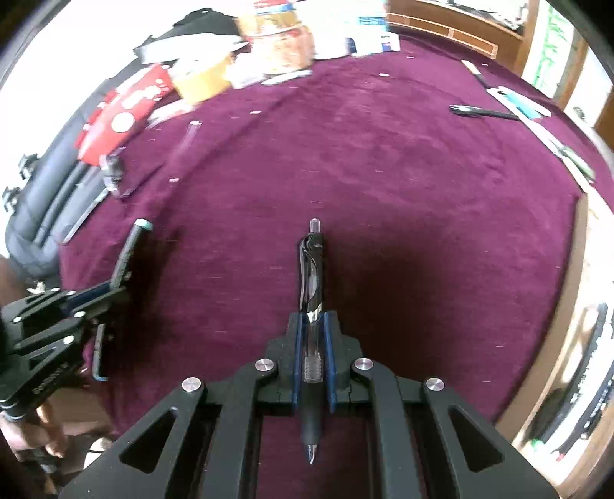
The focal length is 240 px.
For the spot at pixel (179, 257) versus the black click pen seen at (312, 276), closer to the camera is the black click pen seen at (312, 276).
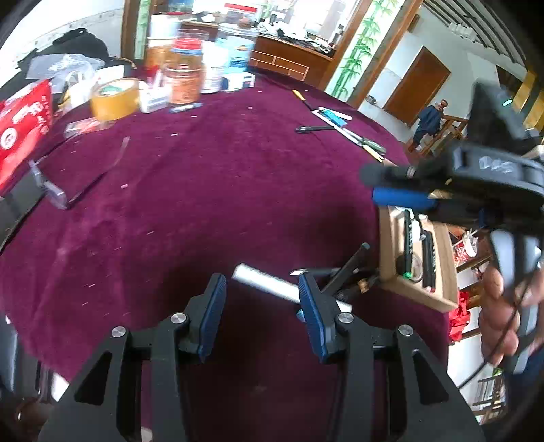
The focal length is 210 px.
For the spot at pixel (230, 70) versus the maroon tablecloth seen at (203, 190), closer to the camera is the maroon tablecloth seen at (203, 190).
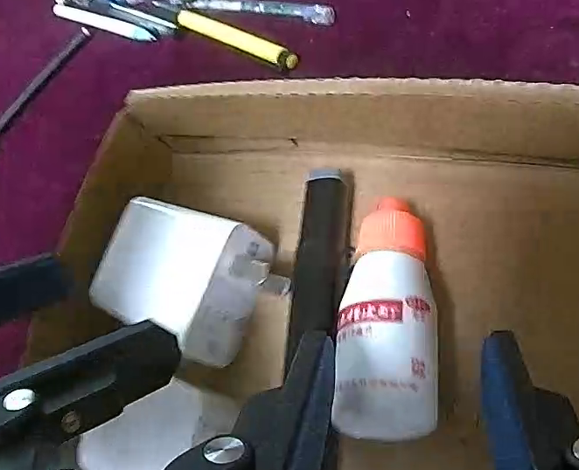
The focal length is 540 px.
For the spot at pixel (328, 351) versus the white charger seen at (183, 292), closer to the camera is the spot at pixel (328, 351).
